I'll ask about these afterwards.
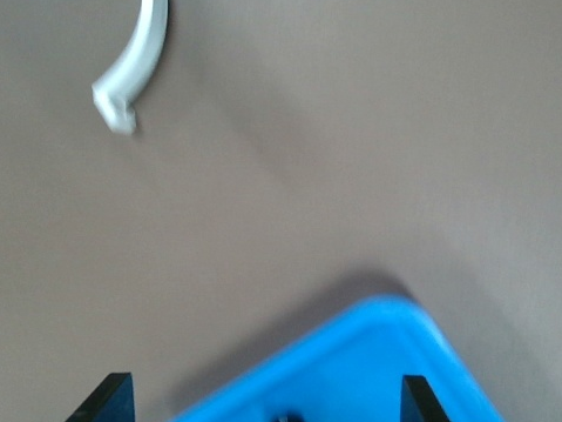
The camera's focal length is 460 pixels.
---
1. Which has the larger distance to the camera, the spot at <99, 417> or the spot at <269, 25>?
spot at <269, 25>
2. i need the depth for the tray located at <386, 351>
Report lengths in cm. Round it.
34
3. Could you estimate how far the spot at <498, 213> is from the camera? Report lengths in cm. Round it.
31
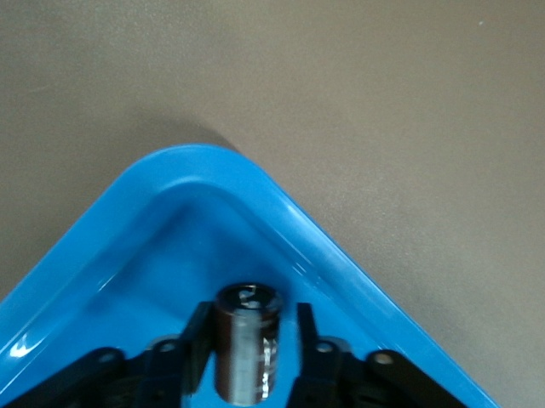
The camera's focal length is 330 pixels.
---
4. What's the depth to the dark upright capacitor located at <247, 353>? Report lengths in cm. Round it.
14
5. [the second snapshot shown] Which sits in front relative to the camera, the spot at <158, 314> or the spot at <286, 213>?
spot at <286, 213>
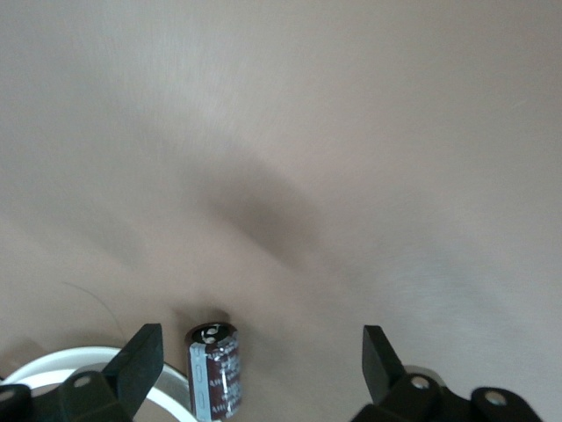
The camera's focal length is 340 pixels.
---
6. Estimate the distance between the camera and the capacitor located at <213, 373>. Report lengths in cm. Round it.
18
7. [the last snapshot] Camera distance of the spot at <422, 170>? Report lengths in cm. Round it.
19
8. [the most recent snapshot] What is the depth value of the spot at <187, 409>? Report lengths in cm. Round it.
20
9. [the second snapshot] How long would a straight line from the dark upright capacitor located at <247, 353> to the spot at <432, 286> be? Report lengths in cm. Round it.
11
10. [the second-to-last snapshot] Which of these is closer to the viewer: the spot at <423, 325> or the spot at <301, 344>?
spot at <301, 344>
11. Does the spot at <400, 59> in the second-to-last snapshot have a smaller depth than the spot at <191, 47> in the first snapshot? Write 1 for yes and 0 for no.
1
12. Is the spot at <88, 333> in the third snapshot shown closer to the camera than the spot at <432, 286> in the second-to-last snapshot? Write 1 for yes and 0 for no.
0
